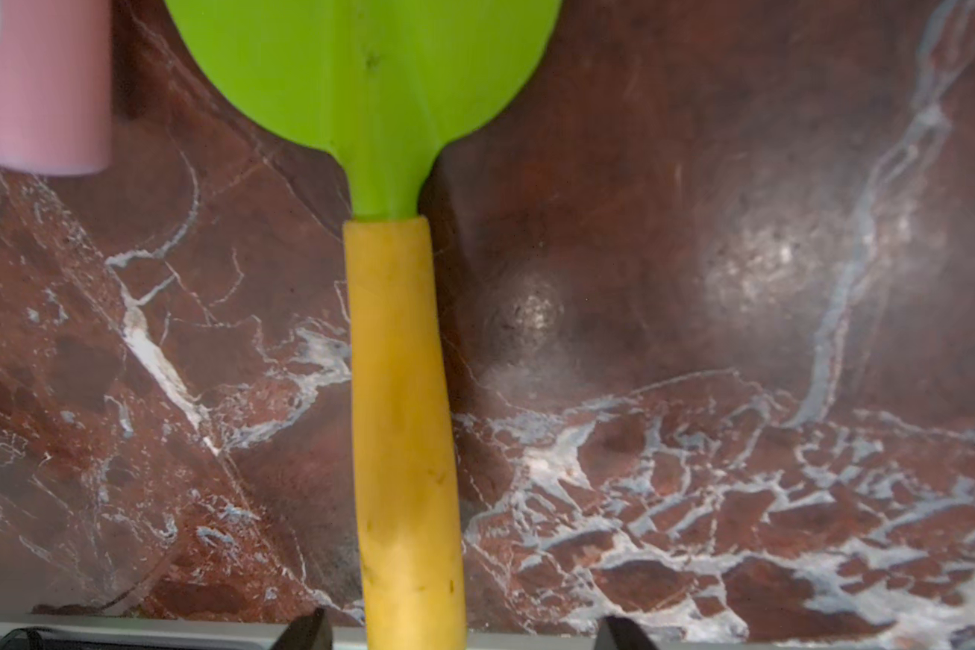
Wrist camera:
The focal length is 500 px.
[request] A scanner reads this picture one horizontal line at a time, beginning with the bottom line. Which of the green shovel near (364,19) or the yellow handle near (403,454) does it reach first?
[reply] The yellow handle.
[request] If you crop this photo from the bottom edge upward, is the yellow handle the last of the two to be cut away, compared with the green shovel?
[reply] No.
